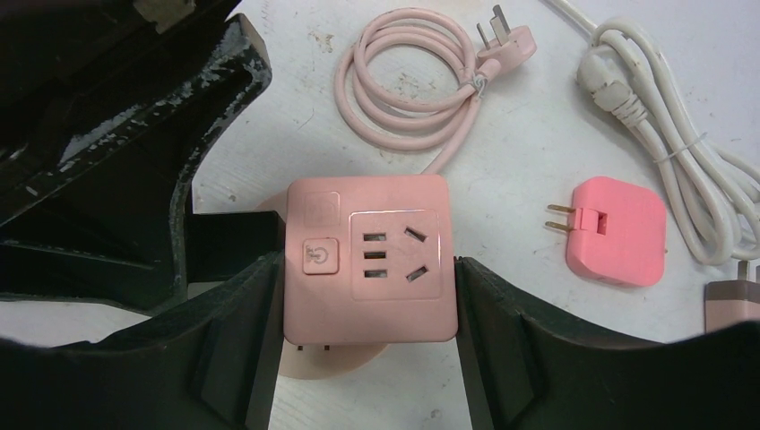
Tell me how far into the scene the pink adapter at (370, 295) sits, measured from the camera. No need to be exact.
roughly 13 cm
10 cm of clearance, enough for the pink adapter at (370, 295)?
yes
